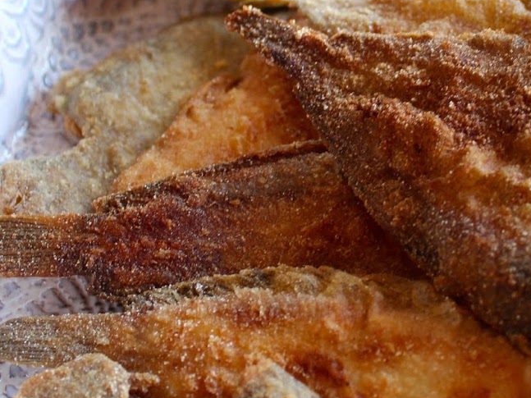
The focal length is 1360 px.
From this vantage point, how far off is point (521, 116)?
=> Approx. 23.4 centimeters
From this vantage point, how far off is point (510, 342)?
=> Approx. 22.0 centimeters
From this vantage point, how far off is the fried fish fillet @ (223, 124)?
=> Approx. 27.0 centimeters
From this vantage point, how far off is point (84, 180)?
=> Approx. 26.9 centimeters
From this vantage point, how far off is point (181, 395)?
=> Approx. 22.2 centimeters
